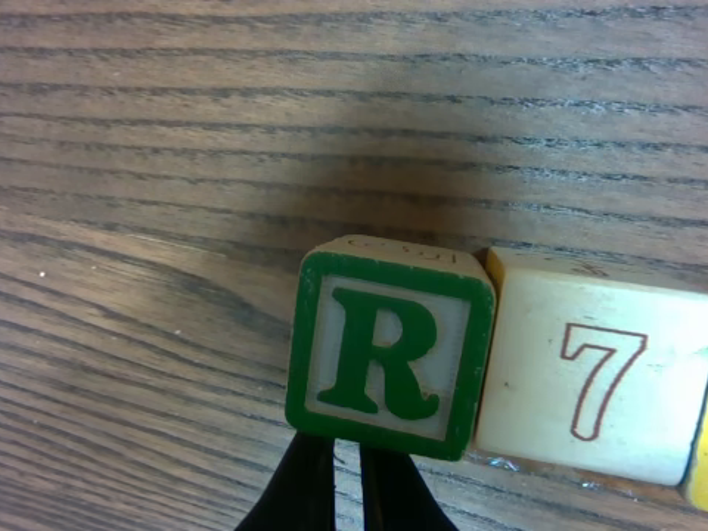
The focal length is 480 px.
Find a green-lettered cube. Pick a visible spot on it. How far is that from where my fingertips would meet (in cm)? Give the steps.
Where the fingertips would meet: at (362, 439), depth ≈ 9.5 cm
Green-lettered cube: at (394, 307), depth ≈ 7.2 cm
Forward = object depth − fingertip depth = 7.2 − 9.5 = -2.3 cm
Right of the fingertips ≈ 0.5 cm
Down from the fingertips ≈ -2.8 cm
Total distance = √(forward² + right² + down²) = √((-2.3)² + 0.5² + (-2.8)²) = 3.7 cm
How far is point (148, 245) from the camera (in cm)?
11.1
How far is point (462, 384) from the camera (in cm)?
7.3
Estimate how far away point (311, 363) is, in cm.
7.6
